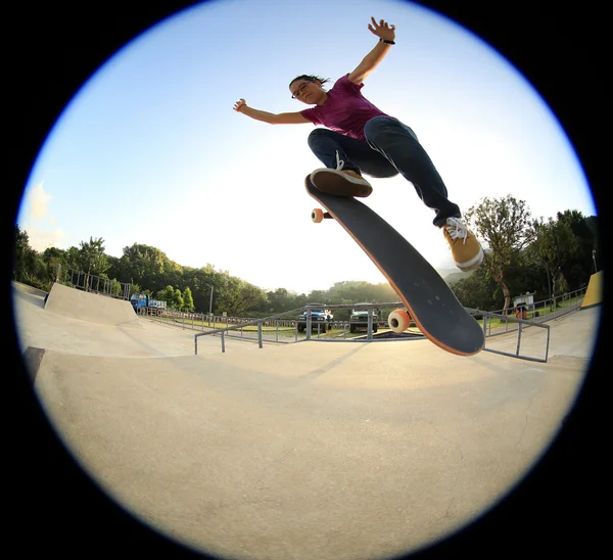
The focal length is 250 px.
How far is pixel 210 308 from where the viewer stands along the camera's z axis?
1936 centimetres

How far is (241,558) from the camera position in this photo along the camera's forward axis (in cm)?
79

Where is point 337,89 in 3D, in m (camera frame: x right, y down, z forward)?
(0.23, -1.42, 1.87)

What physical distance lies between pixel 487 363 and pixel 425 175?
99.8 inches

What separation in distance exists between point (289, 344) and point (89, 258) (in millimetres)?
8423

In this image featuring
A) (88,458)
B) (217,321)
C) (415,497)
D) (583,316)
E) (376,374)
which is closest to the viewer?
(415,497)

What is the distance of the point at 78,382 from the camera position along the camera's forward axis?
5.74 feet

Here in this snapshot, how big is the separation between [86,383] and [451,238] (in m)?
2.61

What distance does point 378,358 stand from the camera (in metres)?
3.28

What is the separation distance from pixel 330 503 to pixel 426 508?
348 mm

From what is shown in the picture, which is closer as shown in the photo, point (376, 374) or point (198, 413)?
point (198, 413)

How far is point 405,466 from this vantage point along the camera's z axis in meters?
1.10

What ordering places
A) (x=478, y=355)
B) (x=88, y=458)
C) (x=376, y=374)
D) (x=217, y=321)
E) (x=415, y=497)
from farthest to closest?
(x=217, y=321) > (x=478, y=355) > (x=376, y=374) > (x=88, y=458) > (x=415, y=497)

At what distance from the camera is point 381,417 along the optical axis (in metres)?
1.55

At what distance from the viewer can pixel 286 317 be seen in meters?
5.16

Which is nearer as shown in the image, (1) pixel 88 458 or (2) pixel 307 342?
(1) pixel 88 458

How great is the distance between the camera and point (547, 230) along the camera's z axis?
487cm

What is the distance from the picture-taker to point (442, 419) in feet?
4.87

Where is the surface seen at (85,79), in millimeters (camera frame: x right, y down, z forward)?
(-1597, -1449, 1806)

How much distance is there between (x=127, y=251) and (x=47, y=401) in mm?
20008

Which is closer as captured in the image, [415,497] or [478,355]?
[415,497]

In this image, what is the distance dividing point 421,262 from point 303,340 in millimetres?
3669

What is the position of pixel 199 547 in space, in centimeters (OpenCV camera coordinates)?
(-36, 90, 84)
